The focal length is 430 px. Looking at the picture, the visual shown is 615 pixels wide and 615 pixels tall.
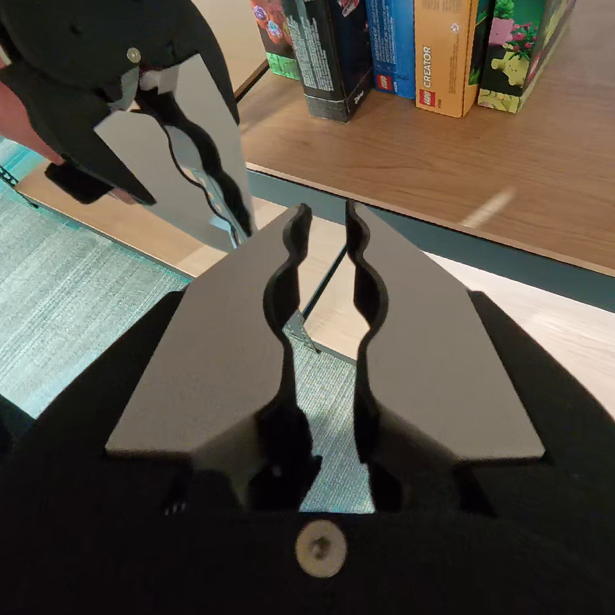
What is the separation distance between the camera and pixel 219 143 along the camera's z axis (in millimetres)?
219

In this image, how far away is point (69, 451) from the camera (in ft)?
0.224

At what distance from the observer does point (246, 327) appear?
8.6cm

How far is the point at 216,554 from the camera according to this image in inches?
2.11

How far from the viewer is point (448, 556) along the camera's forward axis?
0.053 m

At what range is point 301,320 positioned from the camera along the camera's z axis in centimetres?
104.2

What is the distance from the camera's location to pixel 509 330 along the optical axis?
0.084 metres

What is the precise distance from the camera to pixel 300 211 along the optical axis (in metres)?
0.121
